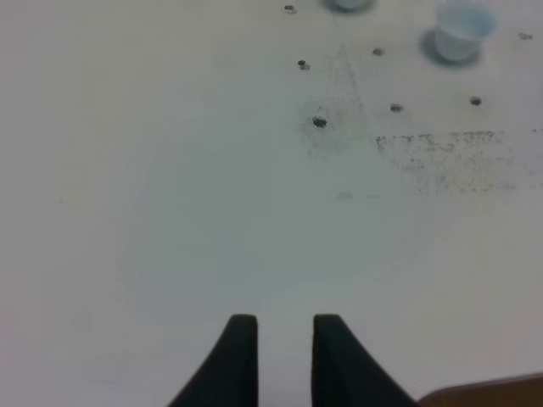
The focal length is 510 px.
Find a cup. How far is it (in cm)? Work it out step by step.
Pixel: (467, 21)
Edge pixels: (435, 30), (492, 30)
Size in the image = 492 - 435 = 57 px
Physical size ≈ 4.7 cm
Depth = focal length · physical size / size in the image = 510 · 4.7 / 57 = 42.1 cm
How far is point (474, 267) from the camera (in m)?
0.366
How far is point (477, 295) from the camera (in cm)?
35.5
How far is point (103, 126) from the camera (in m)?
0.411
